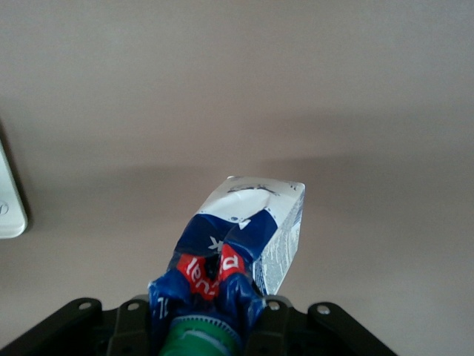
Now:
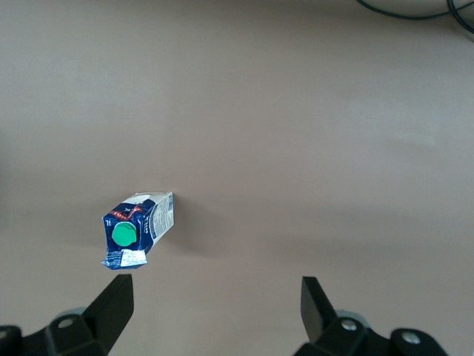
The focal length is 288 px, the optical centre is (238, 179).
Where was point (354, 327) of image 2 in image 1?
on the gripper
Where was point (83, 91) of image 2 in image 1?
[114, 23]
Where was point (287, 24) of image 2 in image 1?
out of view
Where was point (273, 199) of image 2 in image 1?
[396, 138]
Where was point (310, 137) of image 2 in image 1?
[454, 40]
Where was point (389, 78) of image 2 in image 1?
out of view
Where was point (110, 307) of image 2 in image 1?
on the gripper
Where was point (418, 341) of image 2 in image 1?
on the gripper
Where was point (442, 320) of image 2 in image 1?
out of view
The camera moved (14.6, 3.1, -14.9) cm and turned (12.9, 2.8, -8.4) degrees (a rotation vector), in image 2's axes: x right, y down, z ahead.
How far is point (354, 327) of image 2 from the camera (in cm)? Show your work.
Same point in image 1: it moves with the camera, so can't triangulate
Estimated depth ≈ 10.2 cm
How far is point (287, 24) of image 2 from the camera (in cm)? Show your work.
Same point in image 1: out of view, so can't triangulate
Estimated depth ≈ 54.5 cm
